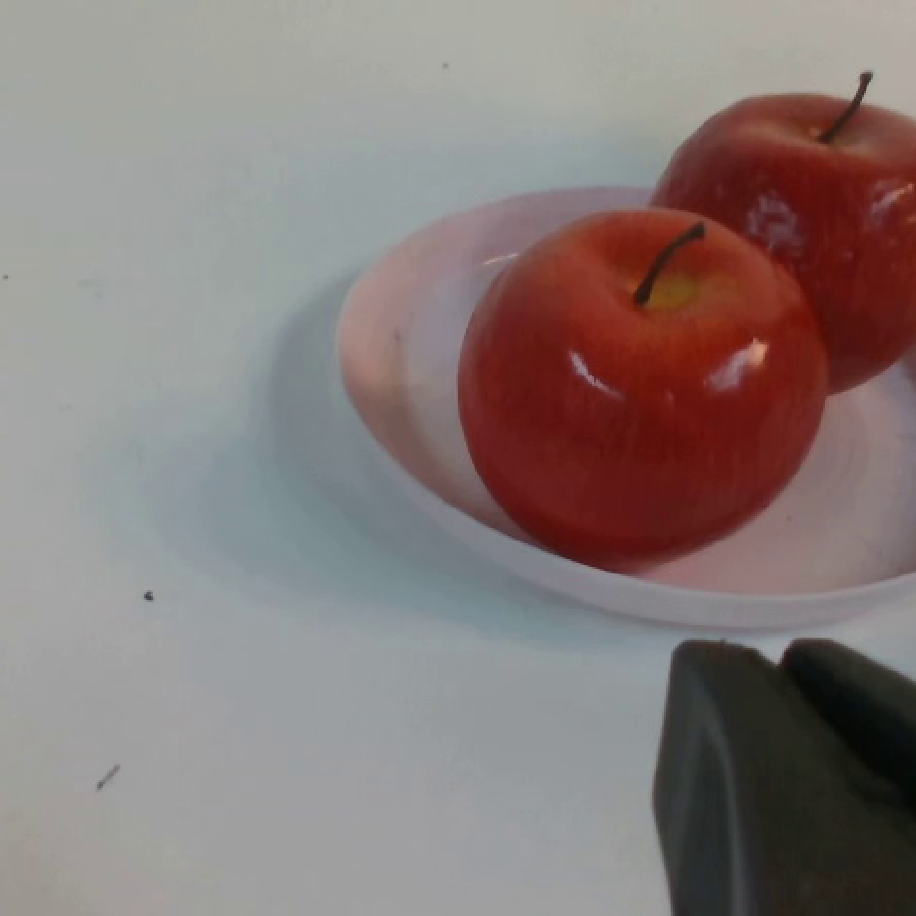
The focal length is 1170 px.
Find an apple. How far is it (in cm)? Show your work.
Position in the image: (643, 369)
Edges: (479, 469), (801, 295)
Size in pixels = √((801 − 479)² + (469 − 295)²) = 366 px
True size ≈ 7.7 cm
Depth = focal length × true size ÷ size in pixels = 1170 × 7.7 ÷ 366 = 24.6 cm
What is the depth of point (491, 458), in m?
0.26
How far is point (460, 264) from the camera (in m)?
0.37
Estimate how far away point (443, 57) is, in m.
0.51
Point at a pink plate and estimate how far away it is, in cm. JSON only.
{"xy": [847, 542], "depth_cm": 29.1}
